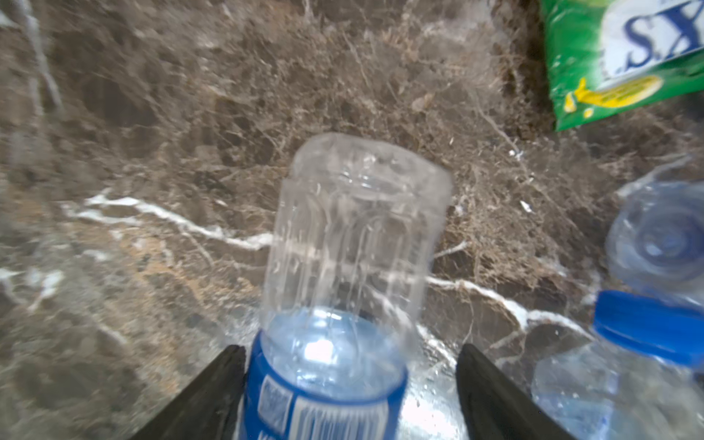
- To keep the bottle at pixel column 619, row 388 in the shot while discarding one half, right or left, which half goes?
- left
- Would pushing the packet at pixel column 624, row 57 toward the gripper mean moving it rightward in the camera's view?
- no
